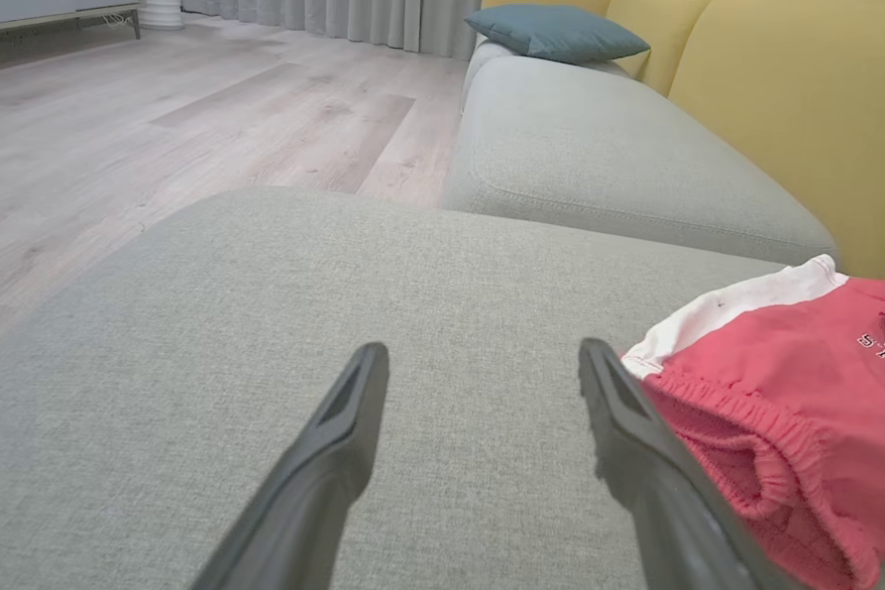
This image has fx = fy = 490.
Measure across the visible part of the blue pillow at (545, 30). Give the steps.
Physical span ~ 65.3 cm
Endpoints: (467, 17), (649, 47)
Apparent span = sqrt((649 - 467)**2 + (47 - 17)**2) = 184 px
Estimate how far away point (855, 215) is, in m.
0.704
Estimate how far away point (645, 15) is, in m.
1.815
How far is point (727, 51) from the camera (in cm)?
118.6
